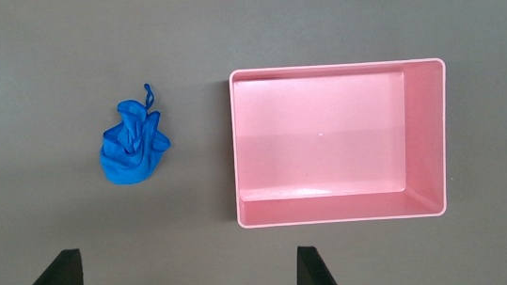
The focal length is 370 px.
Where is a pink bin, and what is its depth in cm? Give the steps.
Position in the image: (338, 143)
Edge pixels: (234, 149), (444, 137)
Size in pixels = sqrt((444 - 234)^2 + (149 - 137)^2) = 210 px
Actual size ≈ 33.2 cm
Depth = focal length * actual size / size in pixels = 370 * 33.2 / 210 = 58.5 cm
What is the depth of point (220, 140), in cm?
64.2
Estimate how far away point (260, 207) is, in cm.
62.2
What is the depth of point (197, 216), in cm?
65.5
